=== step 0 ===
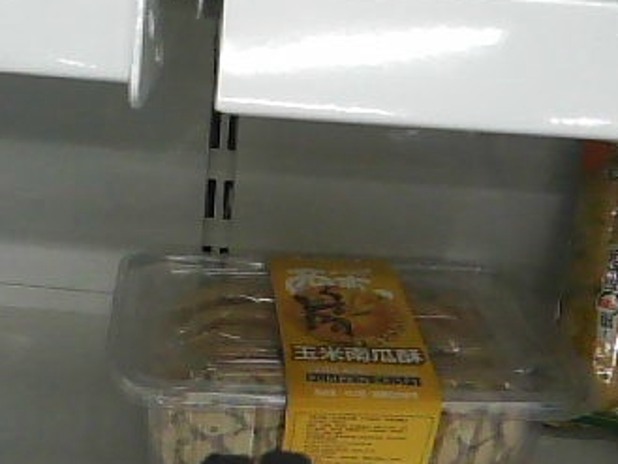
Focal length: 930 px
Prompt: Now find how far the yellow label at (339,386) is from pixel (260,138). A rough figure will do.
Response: around 22 cm

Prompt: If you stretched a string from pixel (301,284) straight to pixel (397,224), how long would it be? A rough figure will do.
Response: around 13 cm

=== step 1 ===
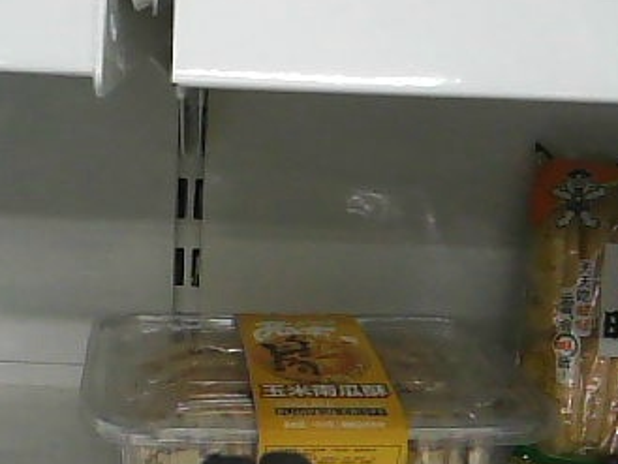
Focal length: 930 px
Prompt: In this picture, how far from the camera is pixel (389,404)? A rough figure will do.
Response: around 46 cm

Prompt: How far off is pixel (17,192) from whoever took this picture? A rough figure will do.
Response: around 62 cm

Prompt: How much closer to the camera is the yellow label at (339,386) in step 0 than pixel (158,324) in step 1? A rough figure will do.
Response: 13 cm

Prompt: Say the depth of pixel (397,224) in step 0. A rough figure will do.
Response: around 63 cm

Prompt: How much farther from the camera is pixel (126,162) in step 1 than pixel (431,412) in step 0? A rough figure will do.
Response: 18 cm

